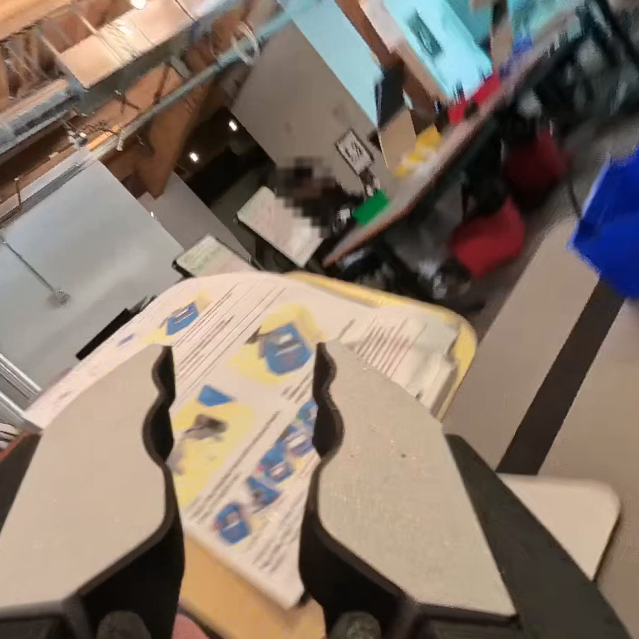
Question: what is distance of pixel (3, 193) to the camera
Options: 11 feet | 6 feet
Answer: 11 feet

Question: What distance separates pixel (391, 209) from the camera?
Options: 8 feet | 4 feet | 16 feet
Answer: 8 feet

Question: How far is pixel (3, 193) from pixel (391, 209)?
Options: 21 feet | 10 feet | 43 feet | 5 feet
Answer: 10 feet

